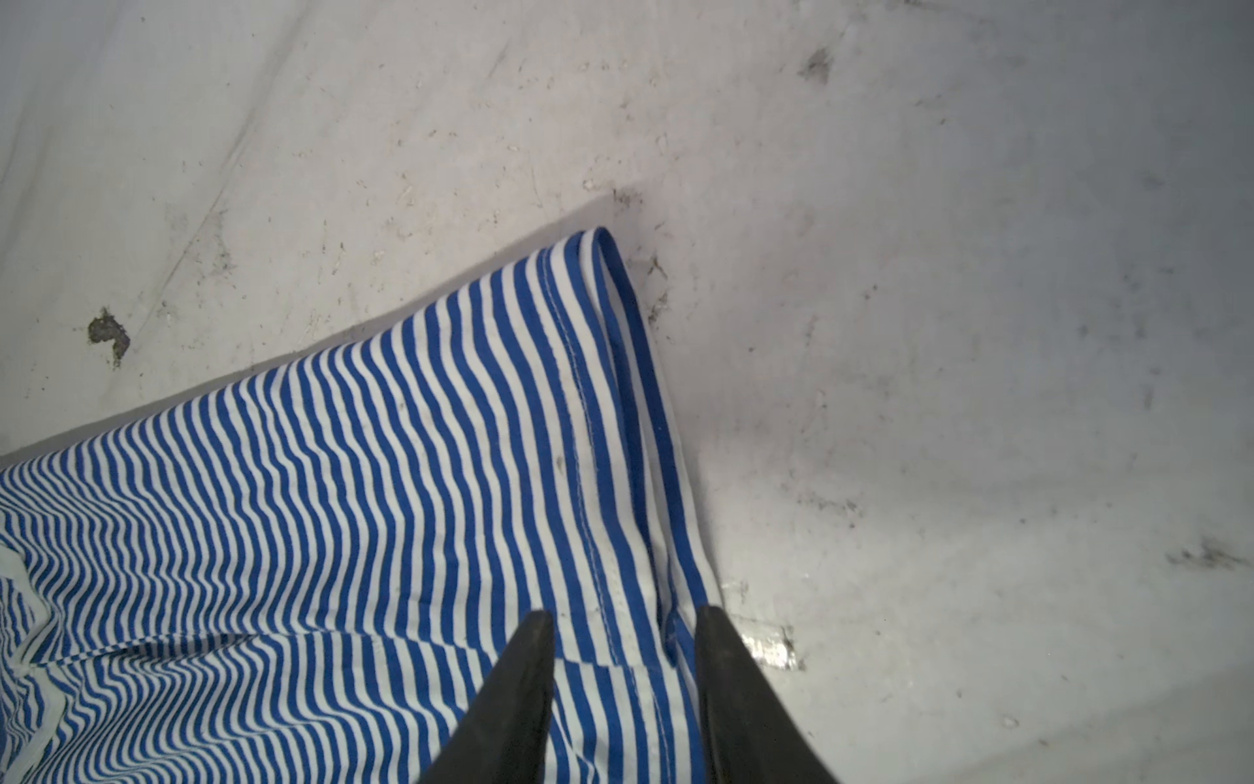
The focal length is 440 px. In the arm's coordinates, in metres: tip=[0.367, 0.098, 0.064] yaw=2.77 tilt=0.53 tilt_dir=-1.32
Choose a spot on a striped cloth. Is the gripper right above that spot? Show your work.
Striped cloth: at (281, 562)
Spot straight below the gripper: (659, 553)
Offset right in the picture: about -0.164 m
Offset up in the picture: about -0.026 m
Picture right, in the arm's axes = (cos(yaw), sin(yaw)) = (cos(2.77), sin(2.77)) = (-0.932, 0.363)
Picture up, in the arm's axes = (-sin(yaw), cos(yaw)) = (-0.363, -0.932)
Move = offset right * picture right + offset up * picture up = -0.164 * (-0.932, 0.363) + (-0.026) * (-0.363, -0.932) = (0.162, -0.035) m
Goal = tip + move = (0.367, 0.098) + (0.162, -0.035) = (0.529, 0.063) m
Distance to move = sqrt(0.162^2 + (-0.035)^2) = 0.166 m
Lined up (within 0.02 m)? 0.166 >= 0.02, so no
